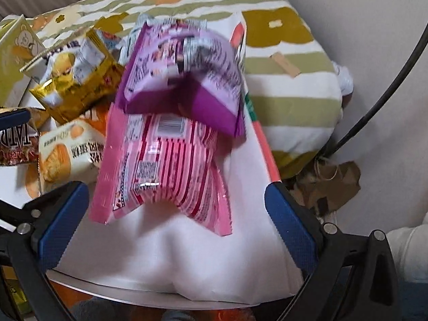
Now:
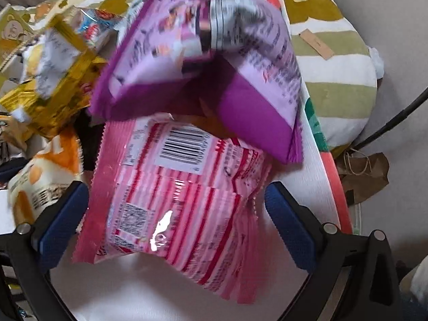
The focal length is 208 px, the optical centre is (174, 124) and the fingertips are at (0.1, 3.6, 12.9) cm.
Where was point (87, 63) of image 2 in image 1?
[109, 63]
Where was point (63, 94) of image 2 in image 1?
[91, 83]
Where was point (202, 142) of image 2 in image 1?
[182, 121]
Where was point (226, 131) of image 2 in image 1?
[194, 118]
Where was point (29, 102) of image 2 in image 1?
[64, 87]
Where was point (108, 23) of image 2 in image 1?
[111, 43]
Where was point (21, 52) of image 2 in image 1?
[47, 56]
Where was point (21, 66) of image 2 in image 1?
[44, 67]
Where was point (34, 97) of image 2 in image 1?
[68, 84]
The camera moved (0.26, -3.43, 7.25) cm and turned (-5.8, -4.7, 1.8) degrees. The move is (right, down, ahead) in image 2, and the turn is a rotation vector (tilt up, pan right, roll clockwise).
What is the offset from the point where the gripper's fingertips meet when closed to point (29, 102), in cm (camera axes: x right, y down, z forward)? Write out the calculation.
Match in image 1: (64, 87)
Lens distortion: too large to triangulate
Estimated depth: about 13.6 cm
Right of the camera: about -11.6 cm
Down from the camera: about -1.8 cm
From the fingertips = (right, down, depth) - fingertips = (-11.6, -1.8, 13.6) - (0.1, 3.6, 12.9) = (-11.7, -5.4, 0.7) cm
Between the fingers? no
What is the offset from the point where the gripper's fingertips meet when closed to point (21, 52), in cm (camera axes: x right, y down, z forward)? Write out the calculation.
Match in image 1: (47, 56)
Lens distortion: too large to triangulate
Estimated depth: about 16.9 cm
Right of the camera: about -16.6 cm
Down from the camera: about -7.8 cm
From the fingertips = (right, down, depth) - fingertips = (-16.6, -7.8, 16.9) - (0.1, 3.6, 12.9) = (-16.7, -11.4, 4.0) cm
Between the fingers? no
